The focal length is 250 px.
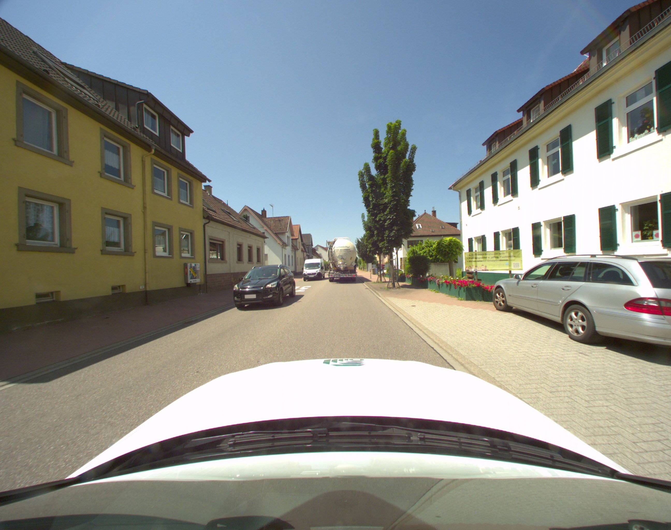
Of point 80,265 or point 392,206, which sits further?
point 392,206

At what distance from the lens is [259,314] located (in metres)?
8.30

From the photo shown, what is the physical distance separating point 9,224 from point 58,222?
1305 mm

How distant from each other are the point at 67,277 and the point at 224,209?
15.4 meters

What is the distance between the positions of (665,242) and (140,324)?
15.3m

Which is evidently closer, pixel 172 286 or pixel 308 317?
pixel 308 317

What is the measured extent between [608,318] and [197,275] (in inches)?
606

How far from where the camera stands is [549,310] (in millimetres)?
5022

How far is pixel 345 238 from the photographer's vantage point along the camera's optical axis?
21.3 meters

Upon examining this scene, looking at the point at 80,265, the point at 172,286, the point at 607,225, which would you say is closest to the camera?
the point at 80,265

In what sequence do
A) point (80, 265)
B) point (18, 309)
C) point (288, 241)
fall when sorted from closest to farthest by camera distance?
1. point (18, 309)
2. point (80, 265)
3. point (288, 241)

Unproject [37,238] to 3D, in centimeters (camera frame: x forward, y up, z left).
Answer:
(757, 73, 912)

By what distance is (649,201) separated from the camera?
25.6 feet

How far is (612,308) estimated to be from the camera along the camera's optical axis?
3672mm

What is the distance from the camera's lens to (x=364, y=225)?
20384mm

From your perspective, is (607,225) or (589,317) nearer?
(589,317)

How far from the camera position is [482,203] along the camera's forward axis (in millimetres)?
17011

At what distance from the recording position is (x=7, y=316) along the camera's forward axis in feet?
20.2

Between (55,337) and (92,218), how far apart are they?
4.34 meters

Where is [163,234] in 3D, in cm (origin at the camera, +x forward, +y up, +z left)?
(1202, 137, 848)

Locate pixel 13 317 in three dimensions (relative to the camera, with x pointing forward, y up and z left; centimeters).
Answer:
(625, -133, 814)

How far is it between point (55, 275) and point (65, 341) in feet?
9.61

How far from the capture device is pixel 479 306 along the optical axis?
25.7 ft
